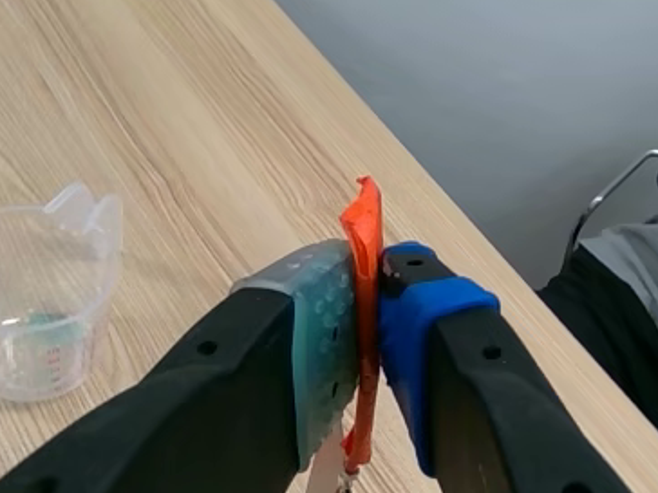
The surface at <577, 2> has a depth from the camera of 85 cm.
Of the surface at <367, 334> and the surface at <302, 212>, the one with the larger depth is the surface at <302, 212>.
In this photo, of the surface at <275, 349> and the surface at <423, 197>, the one closer to the camera is the surface at <275, 349>.
The surface at <293, 288> appears at a camera distance of 10 cm.
The camera depth at the surface at <503, 250> is 119 cm.
